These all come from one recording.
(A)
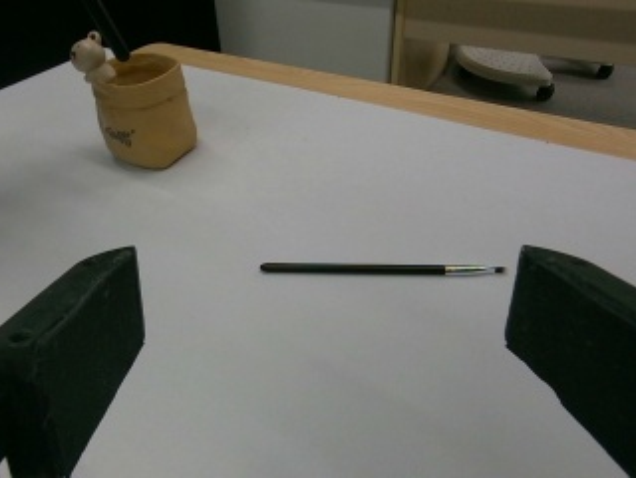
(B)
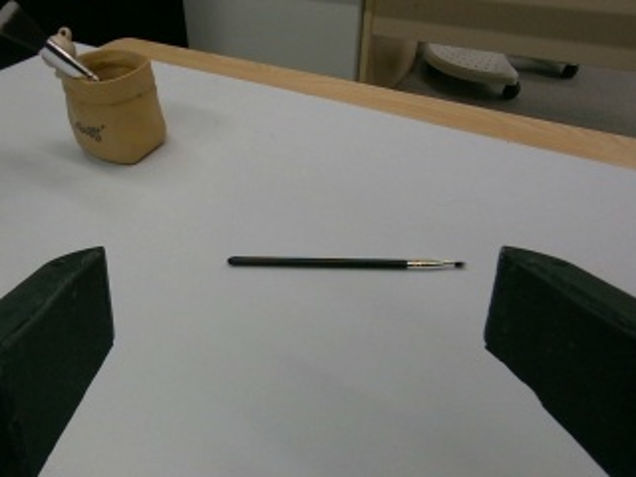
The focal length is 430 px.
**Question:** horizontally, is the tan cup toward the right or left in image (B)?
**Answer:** Left

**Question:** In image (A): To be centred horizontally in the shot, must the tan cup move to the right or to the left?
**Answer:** Right

